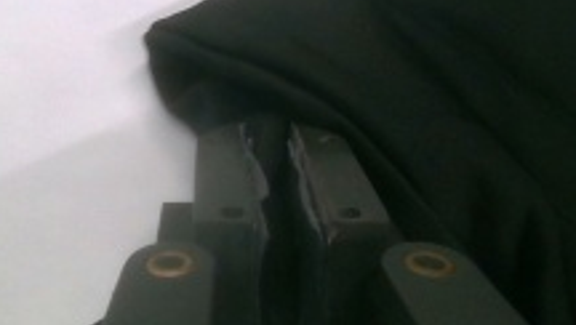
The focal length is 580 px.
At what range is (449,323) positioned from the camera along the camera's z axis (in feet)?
0.212

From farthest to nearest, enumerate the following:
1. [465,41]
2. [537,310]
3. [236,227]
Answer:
1. [465,41]
2. [537,310]
3. [236,227]

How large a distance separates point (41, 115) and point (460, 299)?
90 mm

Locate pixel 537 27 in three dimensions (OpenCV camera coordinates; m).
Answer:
(0.064, -0.035, 0.158)

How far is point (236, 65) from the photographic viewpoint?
0.369 ft

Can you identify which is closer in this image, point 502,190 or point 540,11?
point 502,190

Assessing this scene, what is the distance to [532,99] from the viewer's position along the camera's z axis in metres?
0.143

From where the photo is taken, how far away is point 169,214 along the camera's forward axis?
0.281ft

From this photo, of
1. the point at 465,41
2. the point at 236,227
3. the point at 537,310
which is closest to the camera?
the point at 236,227

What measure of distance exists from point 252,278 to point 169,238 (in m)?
0.013

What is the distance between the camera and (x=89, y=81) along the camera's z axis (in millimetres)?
123

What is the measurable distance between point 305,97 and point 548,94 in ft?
0.219

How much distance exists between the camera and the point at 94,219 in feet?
0.371

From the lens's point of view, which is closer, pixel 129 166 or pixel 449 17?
pixel 129 166

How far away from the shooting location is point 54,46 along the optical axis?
124mm

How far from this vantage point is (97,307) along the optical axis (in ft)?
0.353

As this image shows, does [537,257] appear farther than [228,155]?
Yes

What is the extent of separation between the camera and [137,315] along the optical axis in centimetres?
6.2

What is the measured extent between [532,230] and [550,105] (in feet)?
0.129

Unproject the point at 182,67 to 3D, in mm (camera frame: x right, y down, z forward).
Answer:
(-21, -19, 114)

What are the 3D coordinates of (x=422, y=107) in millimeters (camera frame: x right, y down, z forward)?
(28, -12, 128)

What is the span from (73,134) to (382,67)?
6.9cm
